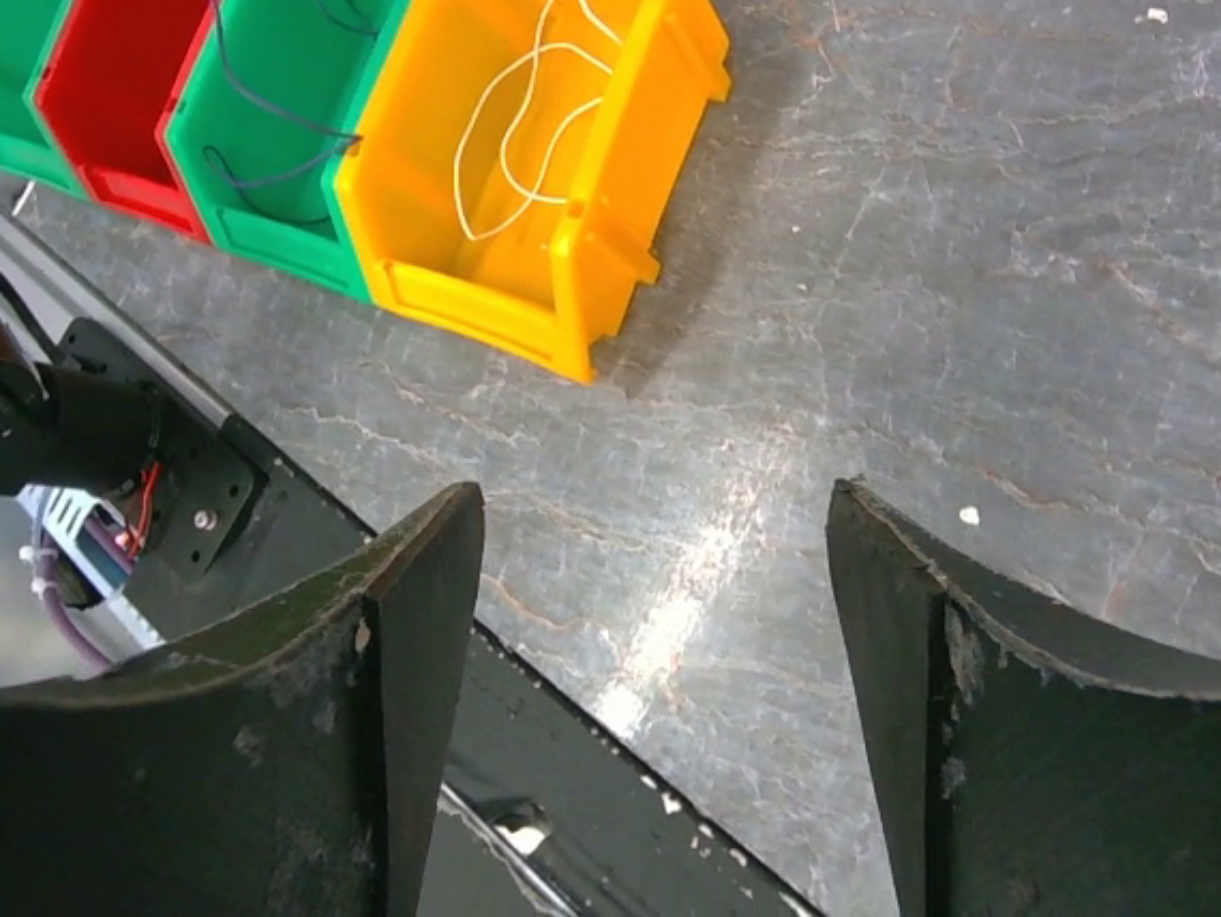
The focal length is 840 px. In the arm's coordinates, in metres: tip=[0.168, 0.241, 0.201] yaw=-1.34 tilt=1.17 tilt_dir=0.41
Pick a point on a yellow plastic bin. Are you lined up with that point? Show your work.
Yellow plastic bin: at (609, 183)
Where the gripper would land if it went straight down: (848, 564)
Gap right in the image ≈ -0.068 m
Gap up in the image ≈ 0.140 m
Image right, in the arm's axes = (cos(yaw), sin(yaw)) = (cos(-1.34), sin(-1.34)) = (0.229, -0.973)
Image up, in the arm's axes = (-sin(yaw), cos(yaw)) = (0.973, 0.229)
Move = gap right × image right + gap up × image up = -0.068 × (0.229, -0.973) + 0.140 × (0.973, 0.229) = (0.121, 0.098) m
New position = tip + move = (0.168, 0.241) + (0.121, 0.098) = (0.289, 0.339) m
Distance to move = √(0.121² + 0.098²) = 0.156 m
Lined up (within 0.02 m)? 0.156 ≥ 0.02, so no
